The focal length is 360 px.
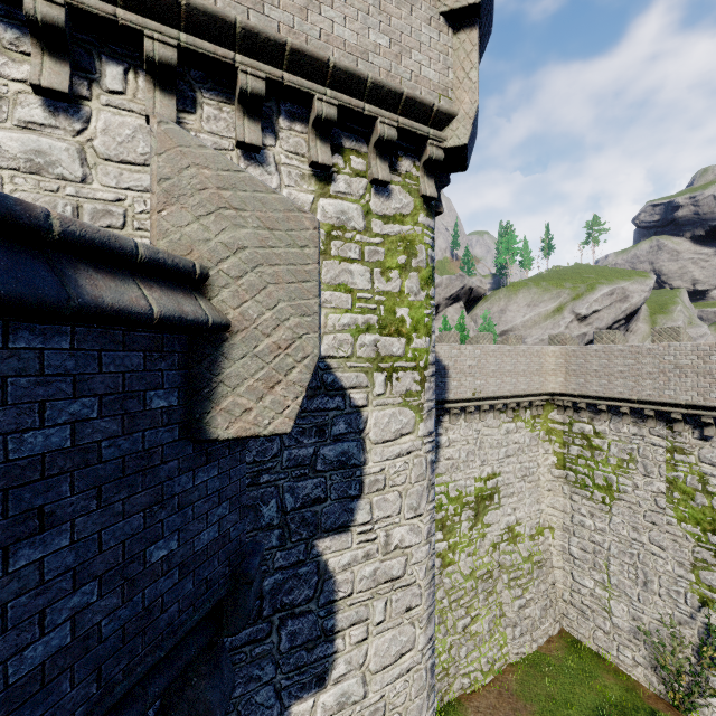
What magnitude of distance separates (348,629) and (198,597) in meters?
3.82

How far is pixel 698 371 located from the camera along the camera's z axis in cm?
1462

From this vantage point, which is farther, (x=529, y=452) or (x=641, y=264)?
(x=641, y=264)

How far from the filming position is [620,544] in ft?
57.7

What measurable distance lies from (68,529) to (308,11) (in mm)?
6238

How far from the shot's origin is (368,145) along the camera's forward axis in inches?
220

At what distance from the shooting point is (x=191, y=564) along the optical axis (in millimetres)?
2559

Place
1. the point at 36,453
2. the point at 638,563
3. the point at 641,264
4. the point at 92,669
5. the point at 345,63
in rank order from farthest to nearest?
the point at 641,264 > the point at 638,563 > the point at 345,63 > the point at 92,669 > the point at 36,453

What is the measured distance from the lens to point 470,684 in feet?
53.4

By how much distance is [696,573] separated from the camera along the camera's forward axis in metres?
15.1

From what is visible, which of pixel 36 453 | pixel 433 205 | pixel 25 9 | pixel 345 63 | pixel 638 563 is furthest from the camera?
pixel 638 563

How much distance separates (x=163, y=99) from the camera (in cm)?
420

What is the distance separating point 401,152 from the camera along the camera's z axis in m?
5.90

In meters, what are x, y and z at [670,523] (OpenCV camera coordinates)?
(13.84, 7.30, 15.84)

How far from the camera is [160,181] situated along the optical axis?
244 centimetres

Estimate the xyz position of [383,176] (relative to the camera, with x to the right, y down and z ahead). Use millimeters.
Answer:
(390, -2815, 5543)

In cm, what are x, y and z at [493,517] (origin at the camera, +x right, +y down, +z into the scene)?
(710, 832, 1869)

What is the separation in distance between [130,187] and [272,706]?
273 inches

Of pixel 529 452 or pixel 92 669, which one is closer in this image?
pixel 92 669

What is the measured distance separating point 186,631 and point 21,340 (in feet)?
7.16

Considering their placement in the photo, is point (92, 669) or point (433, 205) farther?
point (433, 205)

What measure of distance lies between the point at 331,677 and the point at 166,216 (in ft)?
21.2

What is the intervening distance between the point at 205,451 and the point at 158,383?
0.69 metres
